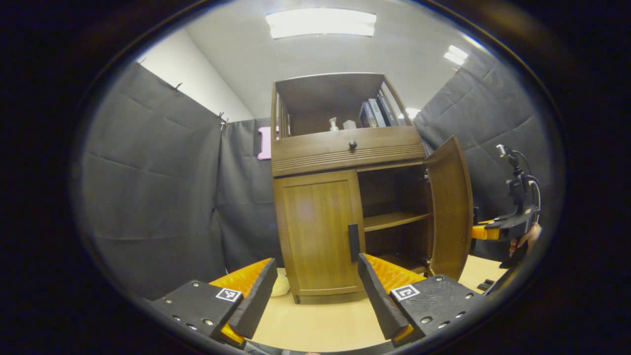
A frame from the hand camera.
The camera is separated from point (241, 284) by 7.4cm.
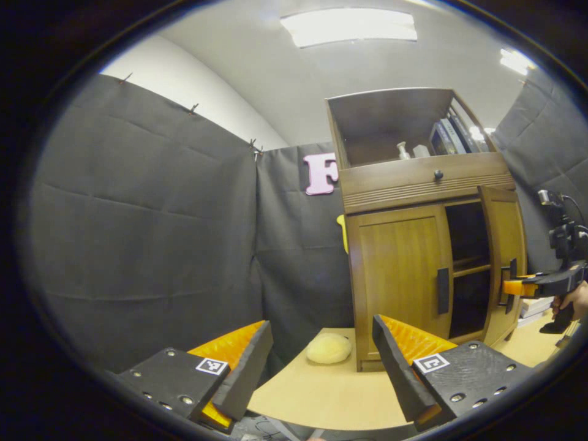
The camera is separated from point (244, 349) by 8.4cm.
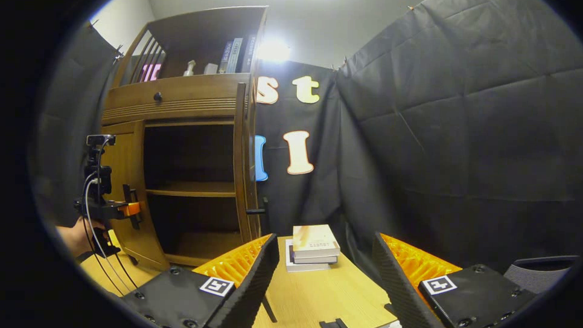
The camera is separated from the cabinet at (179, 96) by 46.5cm.
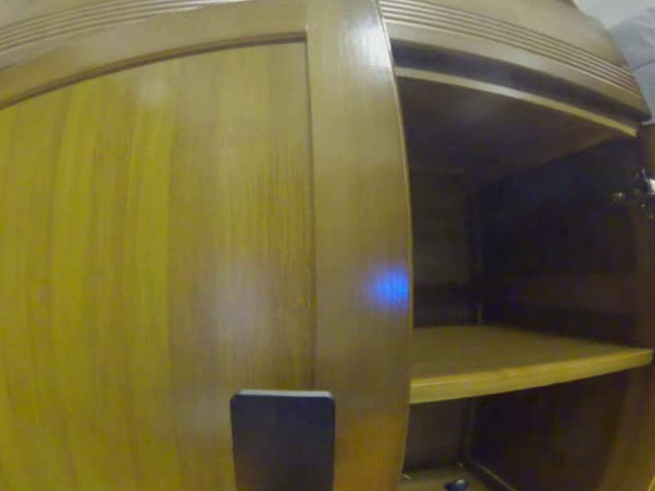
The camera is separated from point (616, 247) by 34.5cm.
